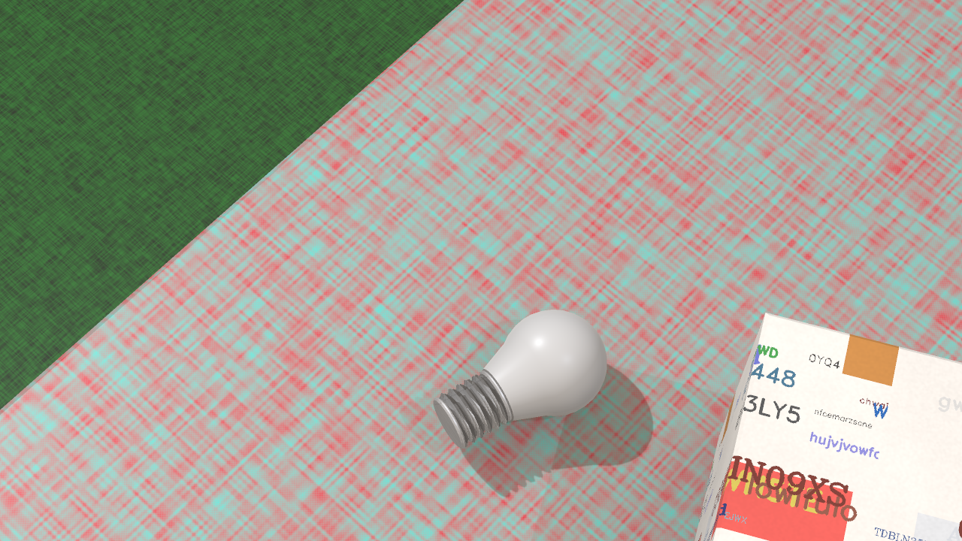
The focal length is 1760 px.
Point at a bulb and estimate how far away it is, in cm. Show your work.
Pixel: (528, 377)
Endpoints: (433, 403), (603, 346)
Apparent size = √((603 - 433)² + (403 - 346)²) = 179 px
True size ≈ 4.2 cm
Depth = focal length × true size / apparent size = 1760 × 4.2 / 179 = 41.3 cm
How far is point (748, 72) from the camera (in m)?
0.47
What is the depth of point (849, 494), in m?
0.34
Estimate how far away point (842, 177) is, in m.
0.46
